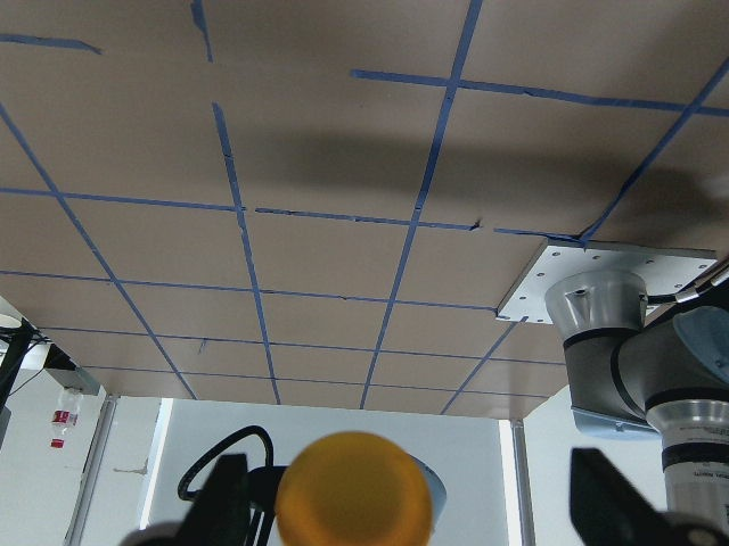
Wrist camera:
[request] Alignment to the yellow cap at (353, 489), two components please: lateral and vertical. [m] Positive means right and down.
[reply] -0.016, +0.008
